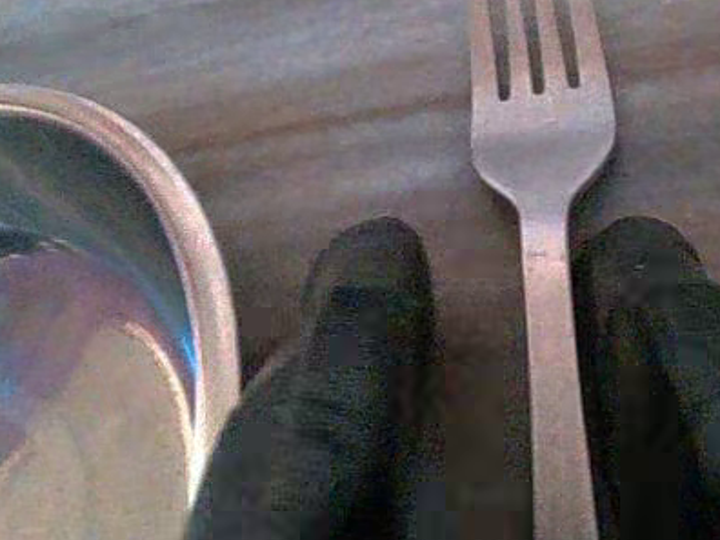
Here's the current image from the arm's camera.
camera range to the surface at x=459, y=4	5in.
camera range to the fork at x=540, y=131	4in.
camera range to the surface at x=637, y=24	4in.
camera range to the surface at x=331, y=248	4in.
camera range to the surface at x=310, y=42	5in.
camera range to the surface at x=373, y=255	4in.
